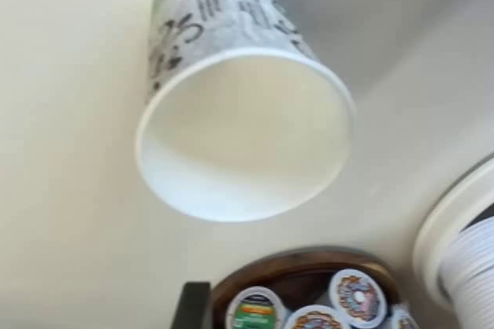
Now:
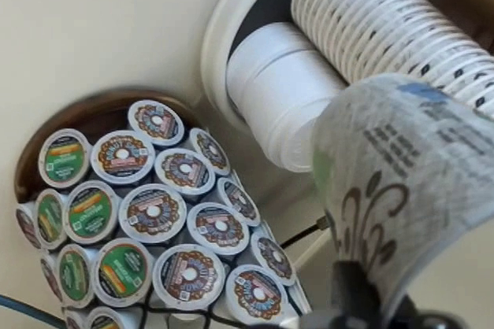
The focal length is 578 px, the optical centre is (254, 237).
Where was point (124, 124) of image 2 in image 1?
[324, 293]
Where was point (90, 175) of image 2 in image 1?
out of view
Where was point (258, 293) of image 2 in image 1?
out of view
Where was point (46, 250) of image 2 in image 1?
out of view
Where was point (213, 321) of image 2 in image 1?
out of view
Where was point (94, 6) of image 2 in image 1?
[327, 177]
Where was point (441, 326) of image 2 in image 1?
on the gripper
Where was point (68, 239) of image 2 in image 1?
out of view
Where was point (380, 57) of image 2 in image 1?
out of view
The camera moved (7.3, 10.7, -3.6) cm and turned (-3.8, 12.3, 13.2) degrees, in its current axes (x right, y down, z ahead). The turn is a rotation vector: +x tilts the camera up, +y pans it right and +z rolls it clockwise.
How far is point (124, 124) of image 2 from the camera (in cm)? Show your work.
In image 1: (324, 293)
Lens distortion: small
With the camera's turn undone = (324, 293) rotated by (3.8, -12.3, -13.2) degrees = (207, 251)
Shift in y = 251 - 124 = 127 px
Pixels from centre = 251 - 237 = 14 px
Depth = (focal length × move down - pixels from centre × move ahead) / shift = (578 × 10.7 - 14 × (-3.6)) / 127 = (6184.6 - (-50.4)) / 127 = 6235 / 127 = 49.1 cm
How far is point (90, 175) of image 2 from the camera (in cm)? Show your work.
In image 1: out of view, so can't triangulate
Depth by eye ≈ 45.5 cm
